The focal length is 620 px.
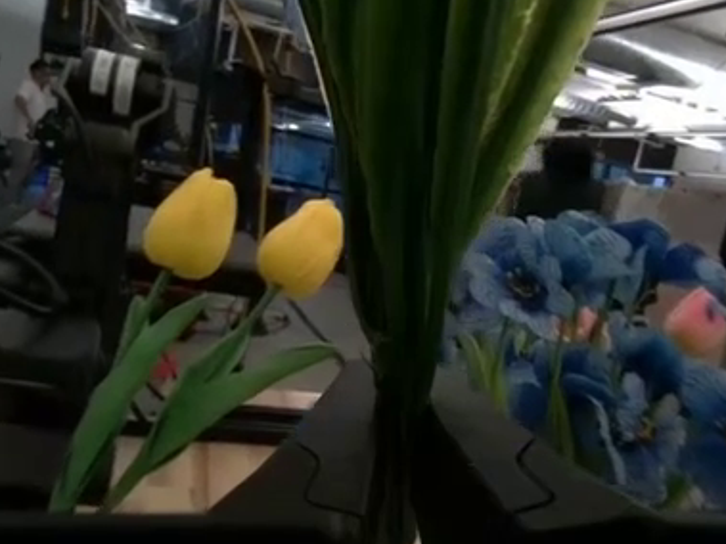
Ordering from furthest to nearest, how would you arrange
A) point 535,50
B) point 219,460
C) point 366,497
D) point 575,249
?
point 219,460
point 575,249
point 535,50
point 366,497

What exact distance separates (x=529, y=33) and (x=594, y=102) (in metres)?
5.78

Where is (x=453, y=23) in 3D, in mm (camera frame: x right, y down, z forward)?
(11, -30, 76)

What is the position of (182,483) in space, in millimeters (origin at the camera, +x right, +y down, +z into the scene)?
(-178, 209, 601)

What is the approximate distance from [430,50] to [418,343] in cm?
3.8

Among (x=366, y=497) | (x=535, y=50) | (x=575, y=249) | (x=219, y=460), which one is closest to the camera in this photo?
(x=366, y=497)

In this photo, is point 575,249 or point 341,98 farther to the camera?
point 575,249

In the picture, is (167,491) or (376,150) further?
(167,491)

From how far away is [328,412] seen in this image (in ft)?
0.27

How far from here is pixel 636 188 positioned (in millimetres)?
5266

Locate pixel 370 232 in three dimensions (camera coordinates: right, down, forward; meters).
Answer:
(0.001, -0.005, 0.086)

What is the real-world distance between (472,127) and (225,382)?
0.21 meters

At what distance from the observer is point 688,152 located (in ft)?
17.02

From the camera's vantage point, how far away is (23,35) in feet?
15.34

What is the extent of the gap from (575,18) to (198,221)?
0.629ft

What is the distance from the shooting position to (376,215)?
8.3 centimetres

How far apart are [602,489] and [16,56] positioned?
5564 millimetres

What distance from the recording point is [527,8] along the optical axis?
0.08 meters

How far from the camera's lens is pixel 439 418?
84 millimetres

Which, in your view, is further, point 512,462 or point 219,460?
point 219,460

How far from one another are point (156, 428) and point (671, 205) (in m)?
5.57

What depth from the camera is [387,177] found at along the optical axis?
8.1 cm

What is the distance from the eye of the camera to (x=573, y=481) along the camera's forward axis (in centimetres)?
6.6
